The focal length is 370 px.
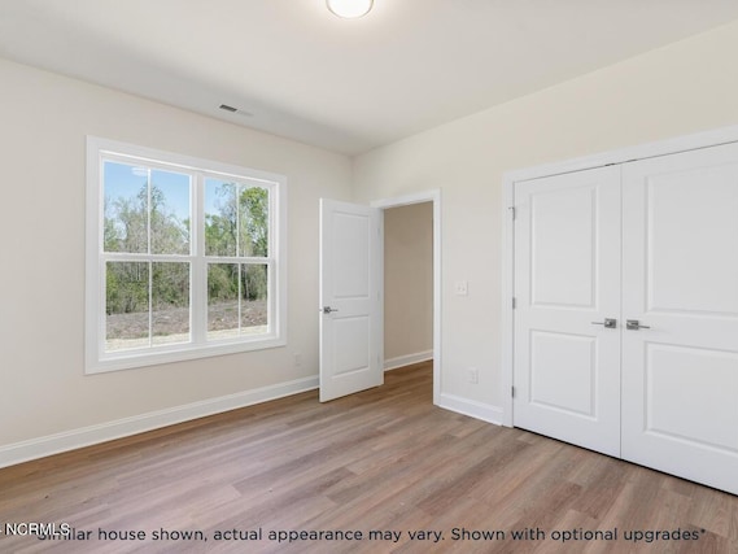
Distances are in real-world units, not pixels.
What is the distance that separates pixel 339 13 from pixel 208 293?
8.41 feet

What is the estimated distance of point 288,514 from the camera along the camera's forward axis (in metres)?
1.98

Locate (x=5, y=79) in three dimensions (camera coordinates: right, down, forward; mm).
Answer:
(-2454, -1333, 2513)

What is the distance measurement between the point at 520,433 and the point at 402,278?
277 cm

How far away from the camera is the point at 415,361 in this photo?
216 inches

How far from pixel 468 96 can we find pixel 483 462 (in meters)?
2.80

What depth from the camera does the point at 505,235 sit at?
10.3ft

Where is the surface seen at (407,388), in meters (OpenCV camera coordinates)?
(0.44, 1.26, 4.21)

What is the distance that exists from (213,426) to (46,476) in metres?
1.08

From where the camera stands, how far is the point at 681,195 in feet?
7.59

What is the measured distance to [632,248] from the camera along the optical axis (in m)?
2.50

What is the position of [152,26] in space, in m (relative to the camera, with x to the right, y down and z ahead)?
(-1.28, -1.48, 2.21)

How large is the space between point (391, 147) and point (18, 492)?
4104 millimetres

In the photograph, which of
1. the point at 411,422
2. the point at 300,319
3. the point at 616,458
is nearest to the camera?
the point at 616,458

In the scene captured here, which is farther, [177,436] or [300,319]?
[300,319]

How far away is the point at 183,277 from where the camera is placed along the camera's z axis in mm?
3377

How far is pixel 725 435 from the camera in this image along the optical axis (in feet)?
7.13

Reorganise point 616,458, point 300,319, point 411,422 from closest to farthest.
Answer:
point 616,458 < point 411,422 < point 300,319

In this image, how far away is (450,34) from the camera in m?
2.29

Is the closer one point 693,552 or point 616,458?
point 693,552

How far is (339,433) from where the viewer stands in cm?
298

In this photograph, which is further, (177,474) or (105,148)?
(105,148)

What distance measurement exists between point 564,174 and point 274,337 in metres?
3.07
